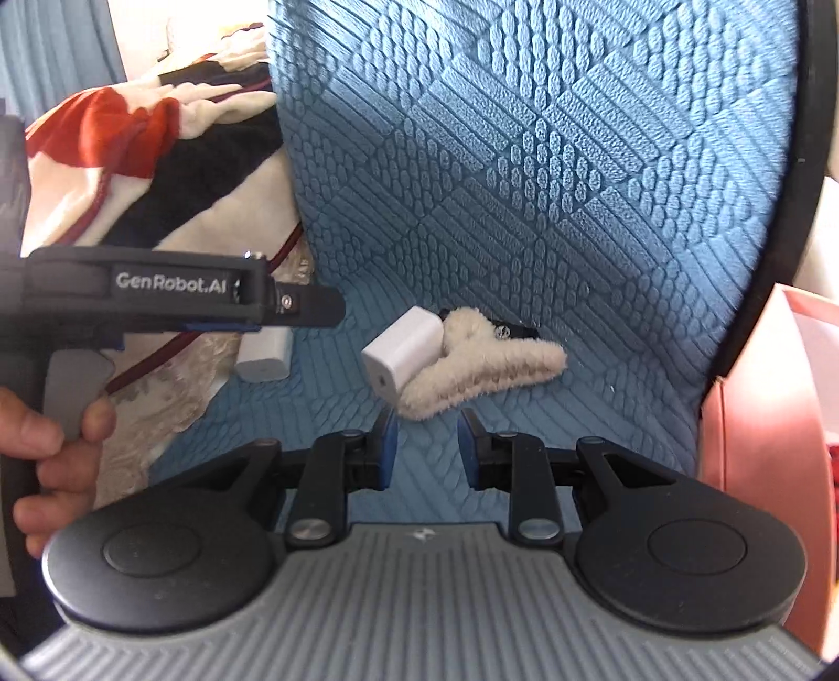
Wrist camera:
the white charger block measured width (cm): 4
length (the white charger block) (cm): 7
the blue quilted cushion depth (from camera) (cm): 23
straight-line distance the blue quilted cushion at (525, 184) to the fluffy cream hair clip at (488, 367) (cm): 12
